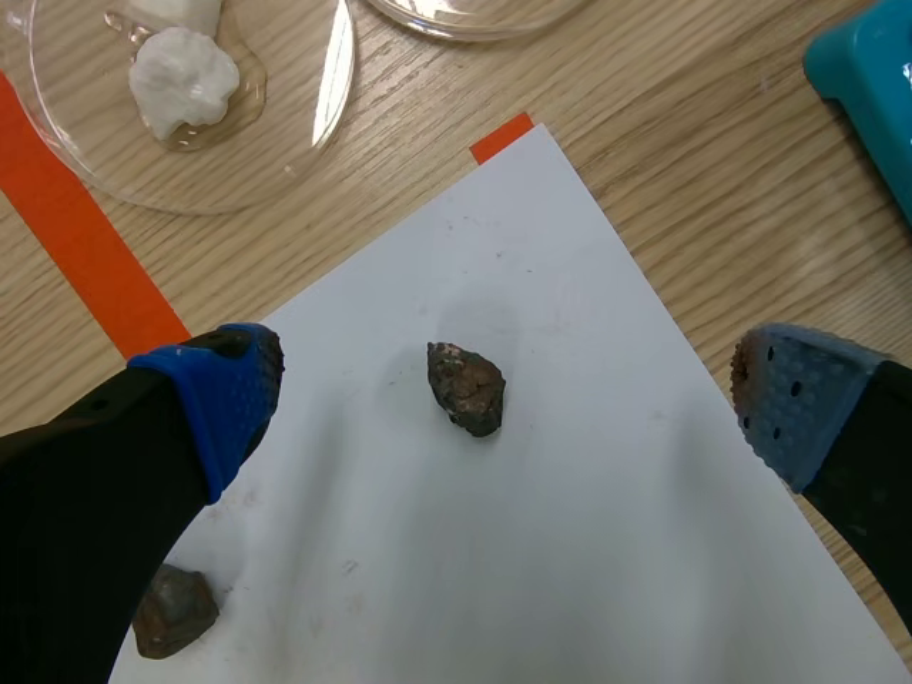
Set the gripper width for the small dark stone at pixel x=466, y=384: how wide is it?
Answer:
Roughly 1.8 cm
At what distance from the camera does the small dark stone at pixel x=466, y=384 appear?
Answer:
Roughly 14.2 cm
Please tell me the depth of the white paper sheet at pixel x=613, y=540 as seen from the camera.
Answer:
Roughly 16.6 cm
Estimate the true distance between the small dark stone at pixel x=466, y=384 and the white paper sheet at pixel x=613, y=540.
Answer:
Roughly 6.9 cm
